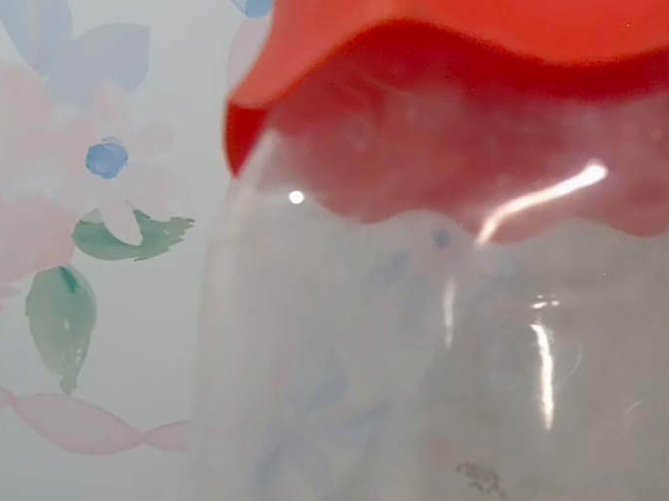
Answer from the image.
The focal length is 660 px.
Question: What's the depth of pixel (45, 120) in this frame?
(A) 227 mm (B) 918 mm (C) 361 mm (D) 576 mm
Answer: (D) 576 mm

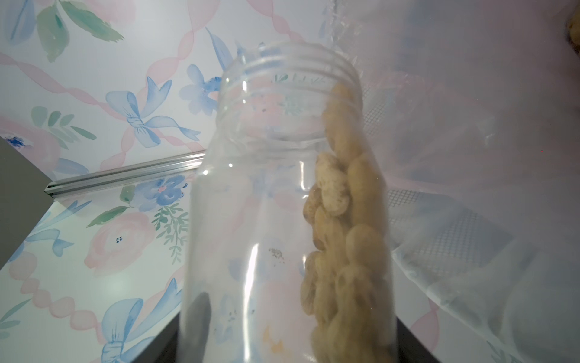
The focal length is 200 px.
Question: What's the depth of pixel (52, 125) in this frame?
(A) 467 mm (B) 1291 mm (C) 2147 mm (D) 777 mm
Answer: (A) 467 mm

